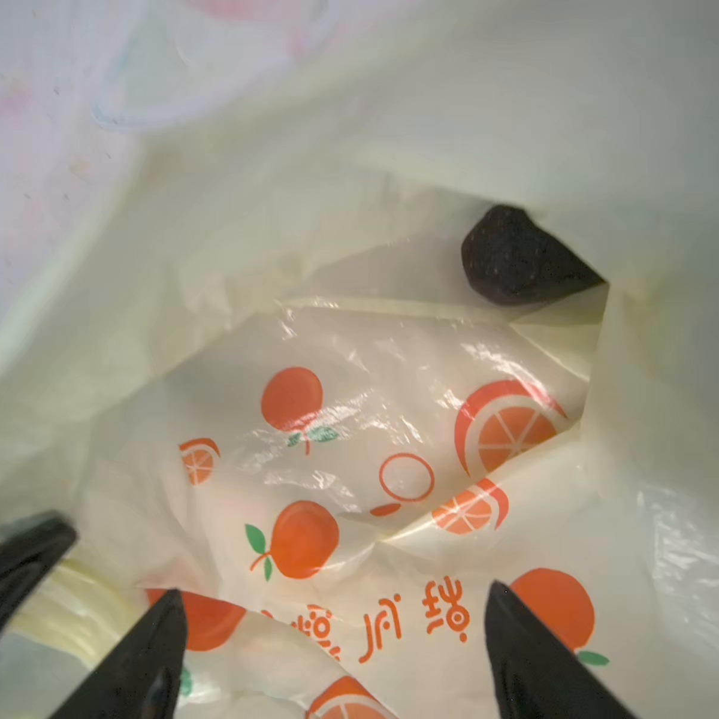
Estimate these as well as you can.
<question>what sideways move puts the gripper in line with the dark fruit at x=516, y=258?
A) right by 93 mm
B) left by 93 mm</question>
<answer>A) right by 93 mm</answer>
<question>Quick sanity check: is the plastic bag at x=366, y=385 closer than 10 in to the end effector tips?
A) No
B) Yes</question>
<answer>B) Yes</answer>
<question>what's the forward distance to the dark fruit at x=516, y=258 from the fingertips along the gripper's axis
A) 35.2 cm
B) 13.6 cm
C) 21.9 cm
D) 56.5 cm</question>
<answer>B) 13.6 cm</answer>
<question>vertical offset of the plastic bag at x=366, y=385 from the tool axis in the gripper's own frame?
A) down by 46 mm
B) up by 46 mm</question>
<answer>A) down by 46 mm</answer>
